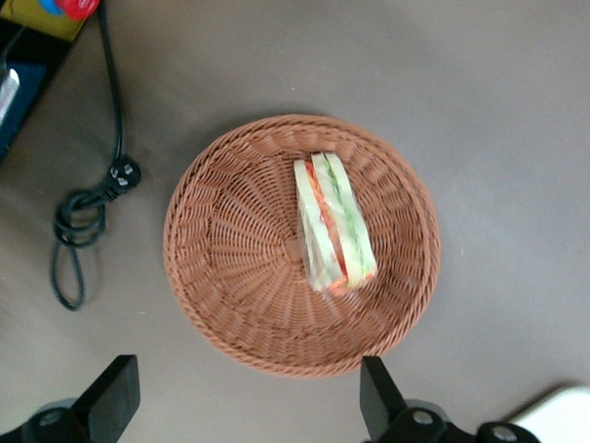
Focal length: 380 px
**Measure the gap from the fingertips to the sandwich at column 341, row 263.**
Around 0.176 m

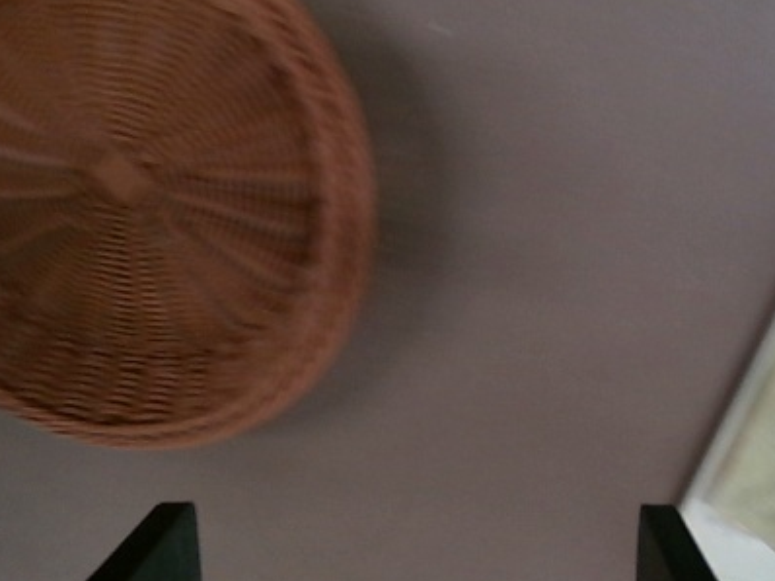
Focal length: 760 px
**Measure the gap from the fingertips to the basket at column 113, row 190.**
Around 0.330 m

